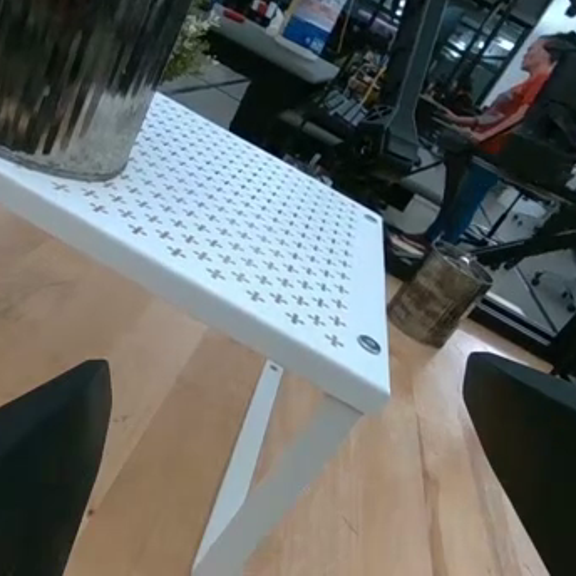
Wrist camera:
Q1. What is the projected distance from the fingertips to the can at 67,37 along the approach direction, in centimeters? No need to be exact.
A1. 10 centimeters.

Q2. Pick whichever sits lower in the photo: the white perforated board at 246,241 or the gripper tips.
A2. The gripper tips.

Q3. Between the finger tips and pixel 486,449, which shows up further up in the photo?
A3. The finger tips.

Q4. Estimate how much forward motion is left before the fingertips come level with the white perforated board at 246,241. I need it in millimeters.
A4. 127 millimeters.

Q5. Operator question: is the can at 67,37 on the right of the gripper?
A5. No.

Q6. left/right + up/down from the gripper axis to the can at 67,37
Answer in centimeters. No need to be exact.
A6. Left: 7 centimeters, up: 7 centimeters.

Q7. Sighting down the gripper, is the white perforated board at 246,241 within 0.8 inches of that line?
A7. Yes.

